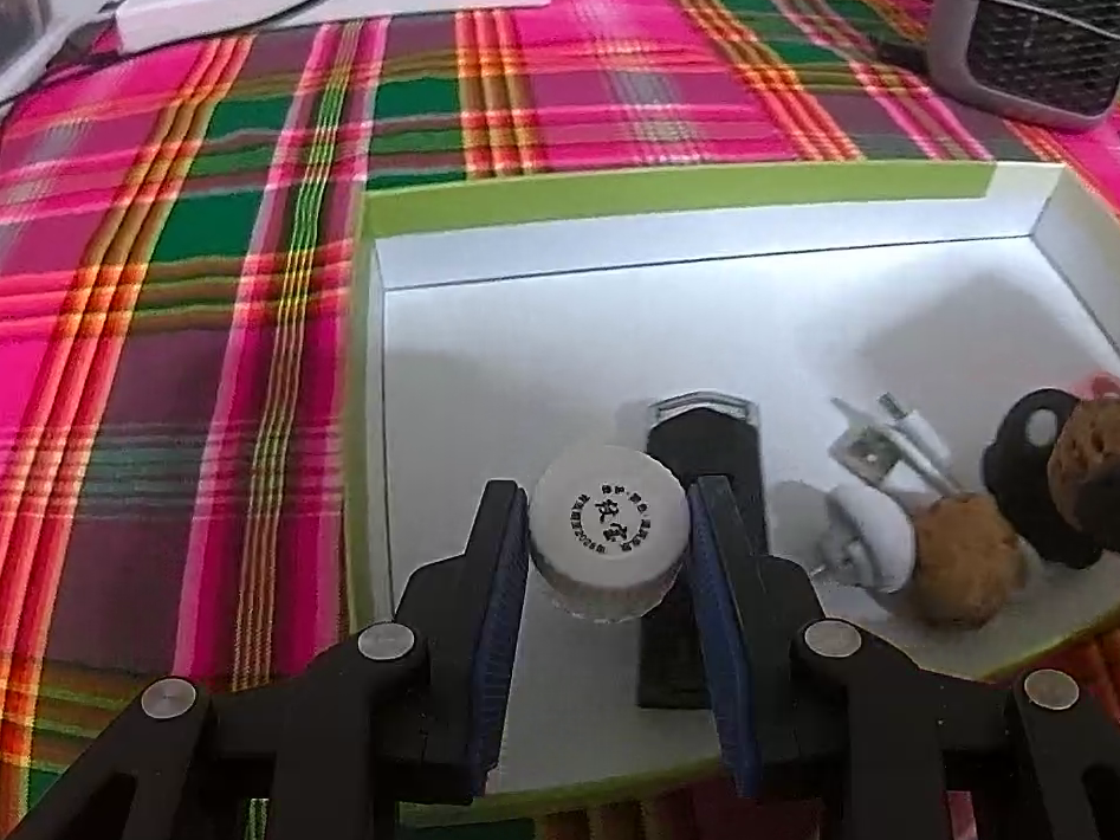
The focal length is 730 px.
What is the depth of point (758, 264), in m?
0.225
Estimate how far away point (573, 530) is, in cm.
11.2
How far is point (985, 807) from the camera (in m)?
0.062
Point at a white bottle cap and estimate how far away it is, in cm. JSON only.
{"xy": [610, 530], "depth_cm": 11.2}
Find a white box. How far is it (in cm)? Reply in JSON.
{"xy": [1053, 232], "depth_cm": 23.7}
